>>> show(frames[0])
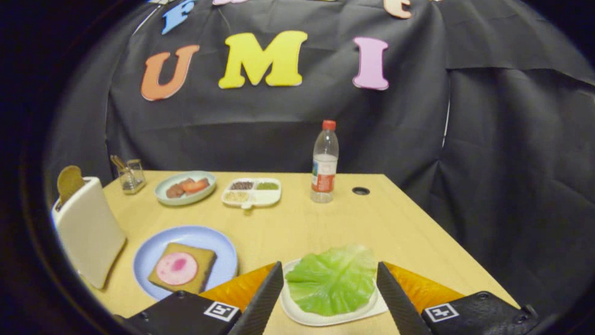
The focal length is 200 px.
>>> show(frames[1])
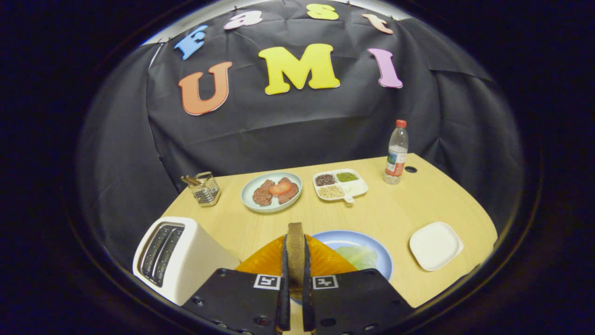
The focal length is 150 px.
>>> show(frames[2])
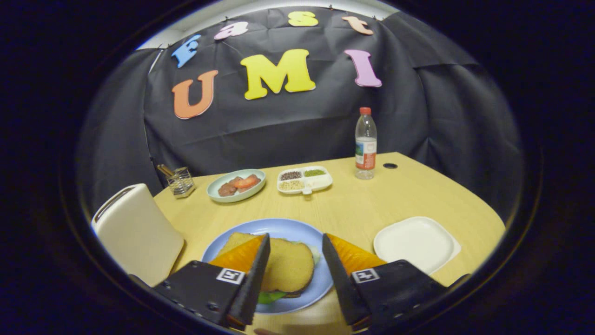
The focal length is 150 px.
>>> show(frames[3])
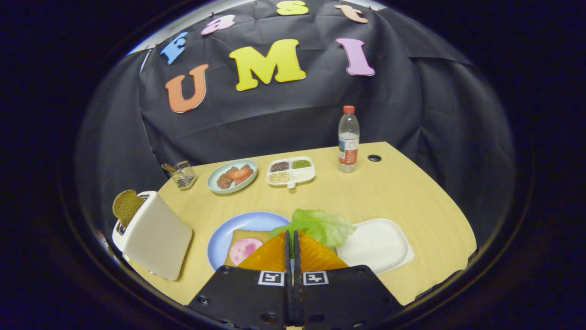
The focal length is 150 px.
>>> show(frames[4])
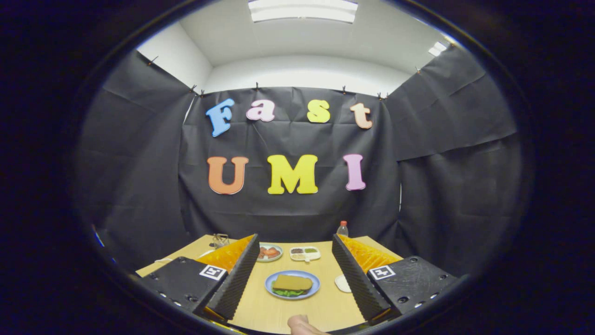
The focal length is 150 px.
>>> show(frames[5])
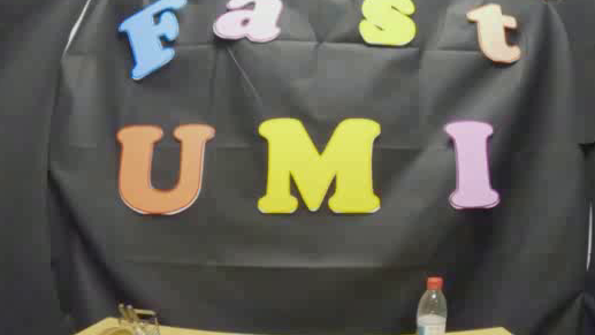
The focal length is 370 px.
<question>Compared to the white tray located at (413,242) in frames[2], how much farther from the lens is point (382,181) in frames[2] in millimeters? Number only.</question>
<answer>231</answer>
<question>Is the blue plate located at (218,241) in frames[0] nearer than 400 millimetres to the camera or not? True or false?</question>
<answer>true</answer>
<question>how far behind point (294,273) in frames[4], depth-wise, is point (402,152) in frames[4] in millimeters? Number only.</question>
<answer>544</answer>
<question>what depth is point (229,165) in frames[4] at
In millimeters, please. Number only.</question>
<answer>1006</answer>
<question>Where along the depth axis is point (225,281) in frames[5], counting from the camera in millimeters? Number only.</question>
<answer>1013</answer>
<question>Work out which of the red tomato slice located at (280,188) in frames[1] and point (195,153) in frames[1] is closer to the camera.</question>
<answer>red tomato slice located at (280,188) in frames[1]</answer>
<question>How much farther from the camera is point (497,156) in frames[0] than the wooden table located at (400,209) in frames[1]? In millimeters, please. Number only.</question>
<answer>111</answer>
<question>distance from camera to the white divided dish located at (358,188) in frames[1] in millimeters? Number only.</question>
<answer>429</answer>
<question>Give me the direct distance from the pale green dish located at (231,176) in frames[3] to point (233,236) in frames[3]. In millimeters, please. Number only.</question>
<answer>288</answer>
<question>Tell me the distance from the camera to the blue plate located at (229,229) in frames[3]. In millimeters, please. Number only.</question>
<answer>288</answer>
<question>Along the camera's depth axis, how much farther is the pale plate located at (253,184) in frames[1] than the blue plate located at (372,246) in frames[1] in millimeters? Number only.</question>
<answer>283</answer>
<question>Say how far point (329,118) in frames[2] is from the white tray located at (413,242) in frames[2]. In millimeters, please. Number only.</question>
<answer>676</answer>
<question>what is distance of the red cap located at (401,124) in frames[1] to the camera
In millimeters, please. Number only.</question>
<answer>336</answer>
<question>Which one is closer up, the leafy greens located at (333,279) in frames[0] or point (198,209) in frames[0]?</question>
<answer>leafy greens located at (333,279) in frames[0]</answer>
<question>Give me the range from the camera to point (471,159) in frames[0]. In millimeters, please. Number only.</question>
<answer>576</answer>
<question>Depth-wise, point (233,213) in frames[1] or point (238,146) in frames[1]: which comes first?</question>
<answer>point (233,213) in frames[1]</answer>
